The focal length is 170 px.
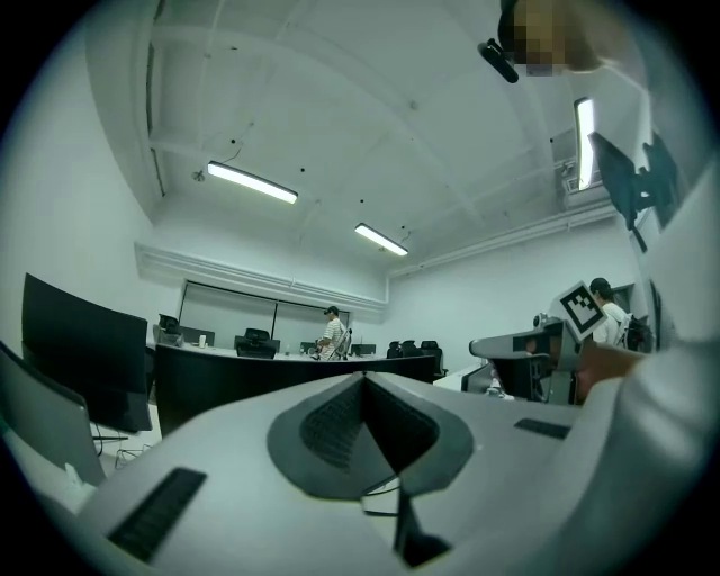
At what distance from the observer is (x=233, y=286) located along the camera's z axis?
288.3 centimetres

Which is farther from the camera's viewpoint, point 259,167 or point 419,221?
point 419,221

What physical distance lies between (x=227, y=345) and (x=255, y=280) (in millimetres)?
1430

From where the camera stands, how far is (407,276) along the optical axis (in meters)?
4.222

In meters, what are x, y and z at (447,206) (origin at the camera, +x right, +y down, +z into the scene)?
(1.582, -1.501, 2.739)

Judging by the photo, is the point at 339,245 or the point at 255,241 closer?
the point at 255,241

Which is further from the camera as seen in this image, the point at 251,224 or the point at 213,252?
the point at 251,224

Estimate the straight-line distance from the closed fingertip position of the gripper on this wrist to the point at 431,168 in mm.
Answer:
2722

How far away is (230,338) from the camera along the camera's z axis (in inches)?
108.85

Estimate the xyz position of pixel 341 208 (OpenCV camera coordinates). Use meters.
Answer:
(-0.358, -1.468, 2.946)

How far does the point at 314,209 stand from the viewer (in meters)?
2.739

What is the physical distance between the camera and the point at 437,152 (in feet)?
5.976

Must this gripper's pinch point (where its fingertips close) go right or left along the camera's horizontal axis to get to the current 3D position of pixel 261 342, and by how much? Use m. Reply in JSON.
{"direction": "left", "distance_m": 1.295}

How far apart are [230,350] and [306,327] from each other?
162.5cm

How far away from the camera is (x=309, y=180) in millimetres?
2399

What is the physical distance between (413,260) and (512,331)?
2678 millimetres

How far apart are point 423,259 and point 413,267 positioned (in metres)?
0.307

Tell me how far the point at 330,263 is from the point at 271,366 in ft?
12.326

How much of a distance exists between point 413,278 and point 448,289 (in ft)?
3.100

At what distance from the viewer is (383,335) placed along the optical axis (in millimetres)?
4392

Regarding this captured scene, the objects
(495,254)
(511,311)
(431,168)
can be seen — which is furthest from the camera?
(495,254)

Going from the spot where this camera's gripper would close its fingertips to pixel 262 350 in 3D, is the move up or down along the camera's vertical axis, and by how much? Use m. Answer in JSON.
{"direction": "down", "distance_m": 0.756}

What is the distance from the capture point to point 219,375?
17.5 cm

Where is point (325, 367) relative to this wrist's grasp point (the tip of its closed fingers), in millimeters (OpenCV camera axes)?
(-68, 82, 161)

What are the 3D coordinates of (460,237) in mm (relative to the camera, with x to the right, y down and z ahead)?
(2158, -1087, 3281)

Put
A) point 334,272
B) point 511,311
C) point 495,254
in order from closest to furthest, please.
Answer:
point 511,311, point 495,254, point 334,272

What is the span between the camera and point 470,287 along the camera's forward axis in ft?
9.967
